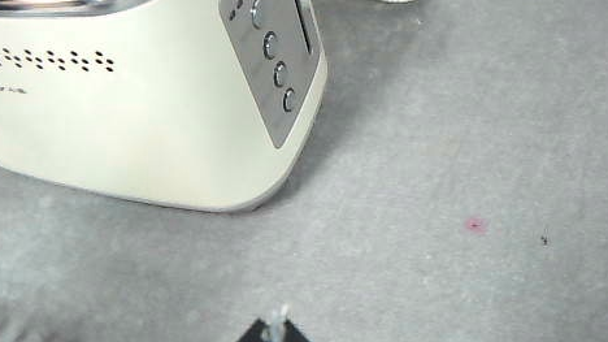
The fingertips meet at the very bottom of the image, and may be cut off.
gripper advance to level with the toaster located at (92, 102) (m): 0.179
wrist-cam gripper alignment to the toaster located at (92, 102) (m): 0.094 left / 0.020 up
